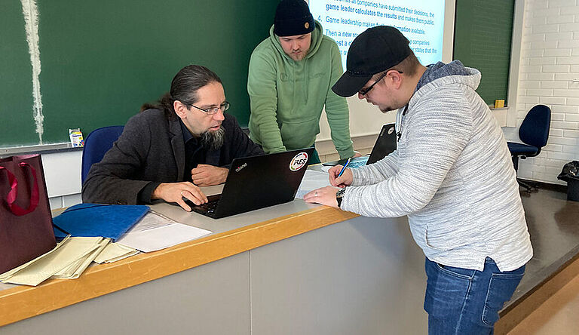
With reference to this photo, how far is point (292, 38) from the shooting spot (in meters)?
2.39

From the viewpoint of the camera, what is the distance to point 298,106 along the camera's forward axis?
2648mm

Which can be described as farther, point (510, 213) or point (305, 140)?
point (305, 140)

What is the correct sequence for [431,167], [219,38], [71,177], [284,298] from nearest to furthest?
[431,167] < [284,298] < [71,177] < [219,38]

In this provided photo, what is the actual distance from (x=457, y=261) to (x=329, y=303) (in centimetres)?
45

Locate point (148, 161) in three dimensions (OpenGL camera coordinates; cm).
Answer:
(-53, 2, -172)

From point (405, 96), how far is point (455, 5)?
3943 mm

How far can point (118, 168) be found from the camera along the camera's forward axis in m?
1.61

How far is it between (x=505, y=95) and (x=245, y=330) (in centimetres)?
564

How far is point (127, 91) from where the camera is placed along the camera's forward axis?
239 centimetres

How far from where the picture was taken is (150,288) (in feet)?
3.34

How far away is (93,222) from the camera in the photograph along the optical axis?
1.17 metres

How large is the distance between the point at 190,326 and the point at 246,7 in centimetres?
216

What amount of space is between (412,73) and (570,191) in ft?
15.1

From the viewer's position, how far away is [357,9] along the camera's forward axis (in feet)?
11.4

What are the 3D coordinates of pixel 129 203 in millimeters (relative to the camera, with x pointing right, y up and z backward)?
(-510, -114, -1445)

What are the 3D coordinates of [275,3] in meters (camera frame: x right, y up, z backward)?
(-0.09, 1.05, -2.92)

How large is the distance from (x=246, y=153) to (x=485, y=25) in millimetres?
4347

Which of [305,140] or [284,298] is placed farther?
[305,140]

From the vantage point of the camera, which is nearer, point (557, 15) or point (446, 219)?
point (446, 219)

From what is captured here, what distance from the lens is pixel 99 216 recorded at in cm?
123

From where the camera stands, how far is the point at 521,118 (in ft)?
19.1

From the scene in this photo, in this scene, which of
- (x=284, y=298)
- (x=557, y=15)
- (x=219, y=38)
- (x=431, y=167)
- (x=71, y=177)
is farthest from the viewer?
(x=557, y=15)
